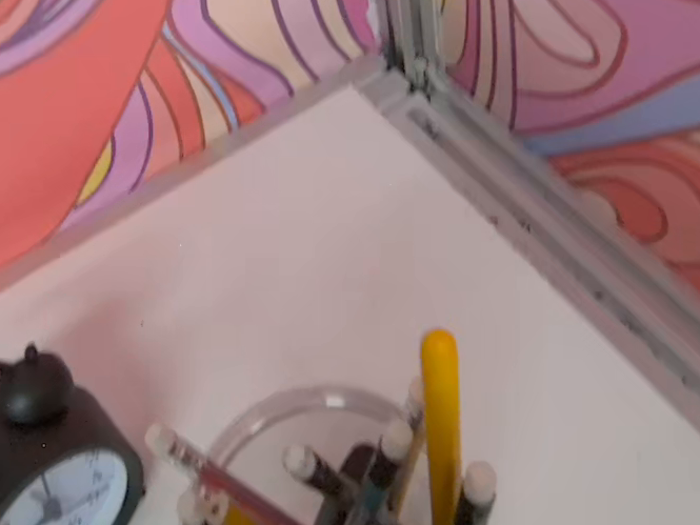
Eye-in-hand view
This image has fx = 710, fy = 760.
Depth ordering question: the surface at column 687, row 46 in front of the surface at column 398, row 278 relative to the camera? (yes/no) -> Yes.
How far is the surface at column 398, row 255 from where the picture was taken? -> About 428mm.
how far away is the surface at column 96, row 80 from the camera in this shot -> About 445mm.
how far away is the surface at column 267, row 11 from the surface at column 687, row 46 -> About 265mm.
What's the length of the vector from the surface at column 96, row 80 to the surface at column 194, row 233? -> About 116mm.
